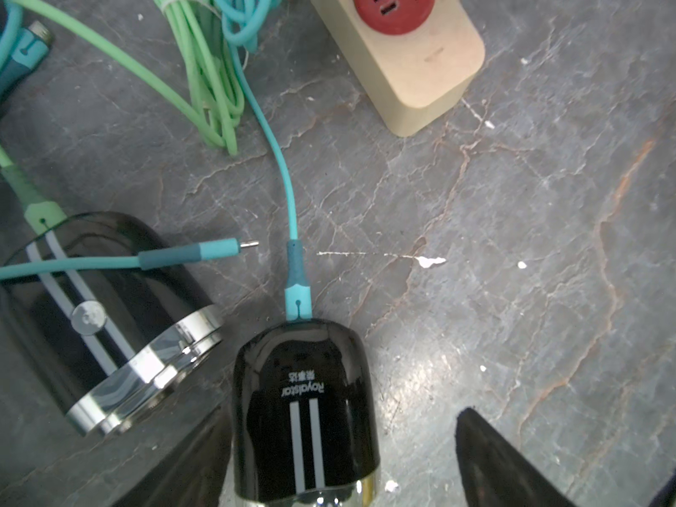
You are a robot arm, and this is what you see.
The z-distance from the camera to point column 28, row 232 is 5 inches.
The z-distance from the camera to point column 240, row 398 is 4 inches.
The z-distance from the camera to point column 436, row 322 is 6 inches.
The z-distance from the camera to point column 672, row 489 is 6 inches.
The z-distance from the camera to point column 614, row 241 is 7 inches.
The z-distance from the camera to point column 148, row 422 is 5 inches.
